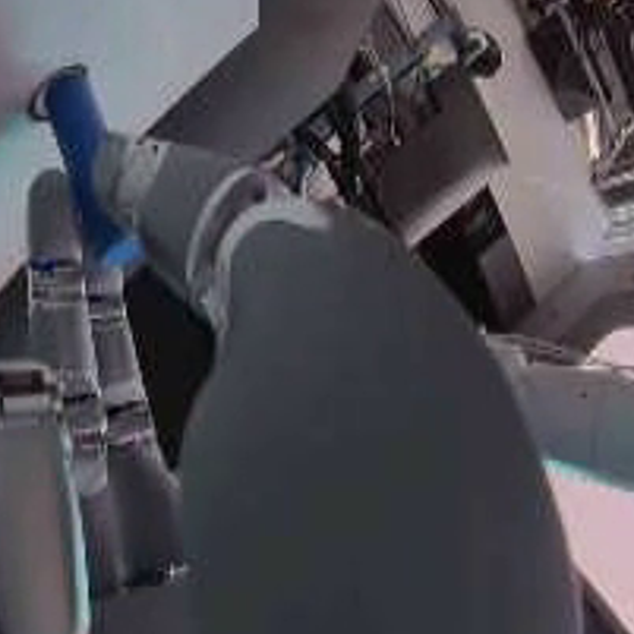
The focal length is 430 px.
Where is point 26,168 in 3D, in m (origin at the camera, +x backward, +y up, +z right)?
(-0.131, 0.048, -0.108)

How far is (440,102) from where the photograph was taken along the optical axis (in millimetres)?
1463

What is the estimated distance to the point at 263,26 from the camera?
0.227 meters

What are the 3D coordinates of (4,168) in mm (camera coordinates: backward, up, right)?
(-117, 44, -107)

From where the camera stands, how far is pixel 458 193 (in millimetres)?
1482

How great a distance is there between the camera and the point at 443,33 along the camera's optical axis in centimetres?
129.1

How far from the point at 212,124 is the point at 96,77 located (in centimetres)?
18.8

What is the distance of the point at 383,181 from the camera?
1539 millimetres

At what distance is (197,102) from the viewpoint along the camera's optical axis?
24.5 centimetres

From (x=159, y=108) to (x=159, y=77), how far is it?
0.100 ft

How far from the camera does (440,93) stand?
1463 millimetres

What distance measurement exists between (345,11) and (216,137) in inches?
5.40

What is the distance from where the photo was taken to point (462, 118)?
4.739ft

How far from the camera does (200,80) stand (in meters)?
0.220

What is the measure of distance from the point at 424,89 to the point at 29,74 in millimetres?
1585

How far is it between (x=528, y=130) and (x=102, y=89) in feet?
10.551

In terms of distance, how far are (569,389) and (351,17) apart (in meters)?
0.367

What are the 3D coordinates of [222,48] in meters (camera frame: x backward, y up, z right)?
(-0.202, 0.113, -0.044)
